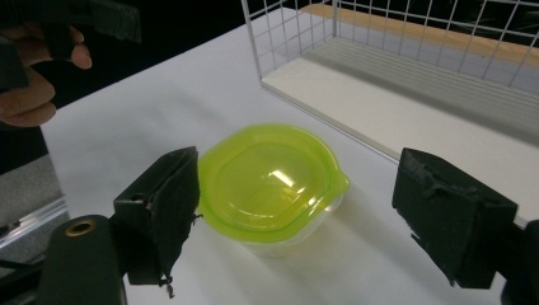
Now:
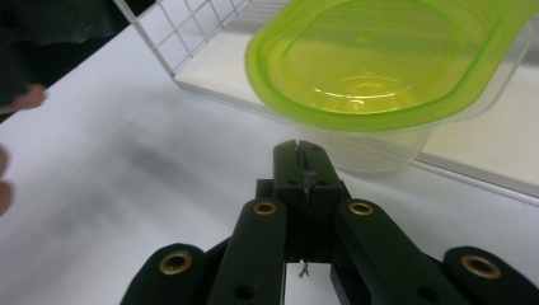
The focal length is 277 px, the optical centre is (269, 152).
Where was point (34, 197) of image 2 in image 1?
[151, 129]
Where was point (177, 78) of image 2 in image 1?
[263, 80]
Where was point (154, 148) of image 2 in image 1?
[238, 120]
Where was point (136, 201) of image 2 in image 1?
hidden
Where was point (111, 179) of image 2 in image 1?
[205, 131]
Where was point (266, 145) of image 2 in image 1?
hidden
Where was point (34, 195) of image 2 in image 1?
[151, 128]
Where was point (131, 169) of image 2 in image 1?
[220, 129]
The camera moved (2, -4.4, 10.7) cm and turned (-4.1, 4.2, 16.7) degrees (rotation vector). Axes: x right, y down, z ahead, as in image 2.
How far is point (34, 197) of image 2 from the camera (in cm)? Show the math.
Same point in image 1: (151, 129)
Lens distortion: small
With the camera's turn undone = (151, 129) rotated by (4.1, -4.2, -16.7) degrees = (121, 147)
Shift in x = 121 - 34 = 87 px
Pixels from centre = 121 - 269 = -148 px
Depth = (focal length * move right - pixels from centre * move ahead) / shift = (277 * 2 - (-148) * 10.7) / 87 = (554 - (-1583.6)) / 87 = 2137.6 / 87 = 24.6 cm
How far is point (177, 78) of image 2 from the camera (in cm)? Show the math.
Same point in image 1: (263, 80)
Lens distortion: small
With the camera's turn undone = (263, 80) rotated by (4.1, -4.2, -16.7) degrees = (219, 66)
Shift in x = 219 - 177 = 42 px
Pixels from centre = 219 - 269 = -50 px
Depth = (focal length * move right - pixels from centre * move ahead) / shift = (277 * 2 - (-50) * 10.7) / 42 = (554 - (-535)) / 42 = 1089 / 42 = 25.9 cm
